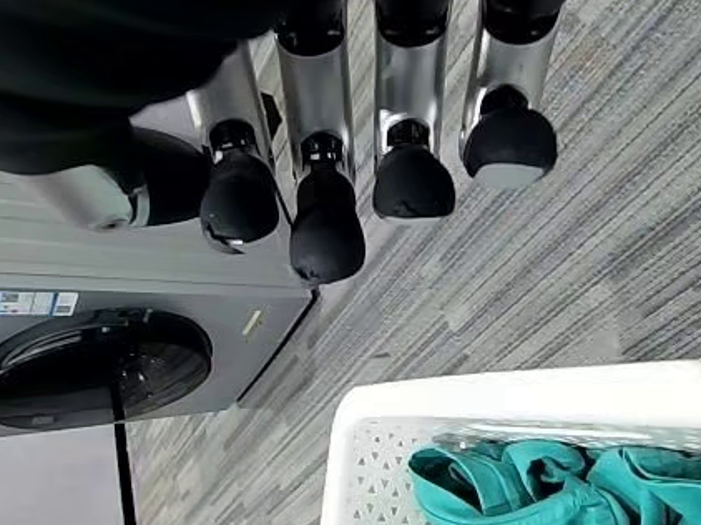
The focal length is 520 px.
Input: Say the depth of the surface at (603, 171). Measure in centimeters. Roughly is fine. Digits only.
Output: 74
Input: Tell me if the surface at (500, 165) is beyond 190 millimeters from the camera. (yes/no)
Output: no
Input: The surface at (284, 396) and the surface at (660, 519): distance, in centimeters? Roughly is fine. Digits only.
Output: 123
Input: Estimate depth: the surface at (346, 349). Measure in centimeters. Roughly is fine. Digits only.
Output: 121
